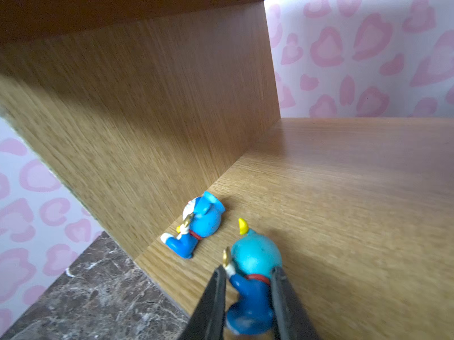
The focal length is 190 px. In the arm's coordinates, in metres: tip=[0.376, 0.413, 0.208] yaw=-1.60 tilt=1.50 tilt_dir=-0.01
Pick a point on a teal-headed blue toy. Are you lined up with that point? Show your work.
Teal-headed blue toy: at (254, 256)
Where the gripper would land if lowered vertically: (248, 279)
Error right in the picture ~ 0.005 m
Error up in the picture ~ 0.004 m
Picture right, in the arm's axes = (cos(yaw), sin(yaw)) = (cos(-1.60), sin(-1.60)) = (-0.029, -1.000)
Picture up, in the arm's axes = (-sin(yaw), cos(yaw)) = (1.000, -0.029)
Move = error right * picture right + error up * picture up = 0.005 * (-0.029, -1.000) + 0.004 * (1.000, -0.029) = (0.004, -0.005) m
Goal = tip + move = (0.376, 0.413) + (0.004, -0.005) = (0.380, 0.408) m
Distance to move = sqrt(0.004**2 + (-0.005)**2) = 0.006 m
Lined up (within 0.02 m)? 0.006 < 0.02, so yes
